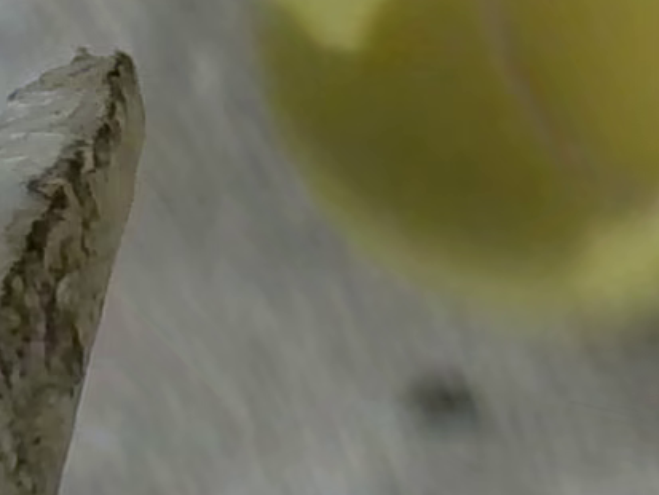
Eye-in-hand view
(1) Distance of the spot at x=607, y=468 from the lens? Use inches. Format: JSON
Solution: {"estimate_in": 7.9}
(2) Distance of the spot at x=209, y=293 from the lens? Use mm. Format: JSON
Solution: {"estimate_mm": 198}
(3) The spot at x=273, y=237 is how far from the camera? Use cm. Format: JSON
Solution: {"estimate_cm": 18.7}
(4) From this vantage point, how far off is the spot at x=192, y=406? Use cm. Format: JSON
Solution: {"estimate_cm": 21.6}
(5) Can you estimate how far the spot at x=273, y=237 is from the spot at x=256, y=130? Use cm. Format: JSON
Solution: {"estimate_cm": 2.1}
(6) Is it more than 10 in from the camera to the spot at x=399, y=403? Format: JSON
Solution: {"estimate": false}
